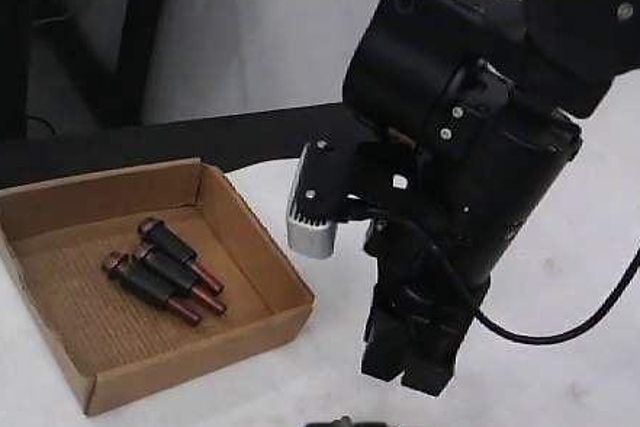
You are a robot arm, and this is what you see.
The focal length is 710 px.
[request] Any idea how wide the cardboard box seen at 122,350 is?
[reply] My estimate is 7 inches.
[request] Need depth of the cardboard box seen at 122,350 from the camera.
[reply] Estimated at 18 inches.
